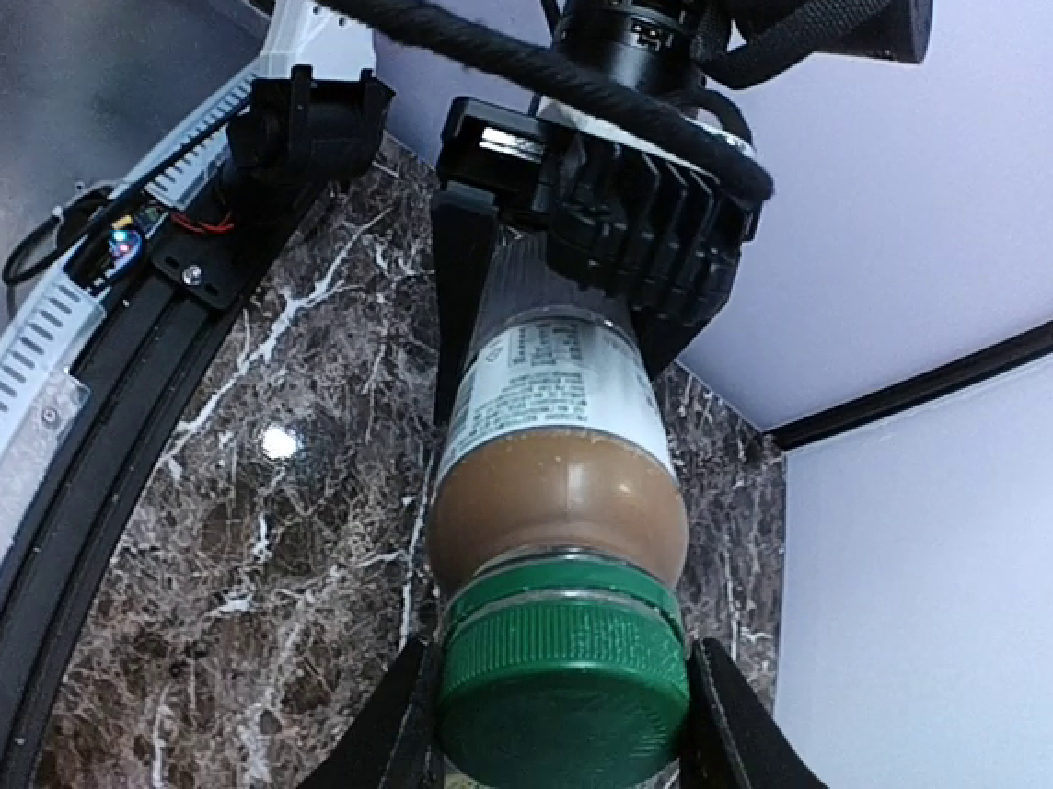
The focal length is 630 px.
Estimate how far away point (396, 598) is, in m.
0.412
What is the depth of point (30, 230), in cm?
30.7
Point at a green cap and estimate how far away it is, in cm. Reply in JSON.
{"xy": [566, 692], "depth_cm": 7.3}
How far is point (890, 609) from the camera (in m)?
0.646
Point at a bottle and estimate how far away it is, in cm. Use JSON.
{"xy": [556, 517], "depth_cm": 9.6}
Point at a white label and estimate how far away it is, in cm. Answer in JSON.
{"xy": [549, 374], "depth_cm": 11.9}
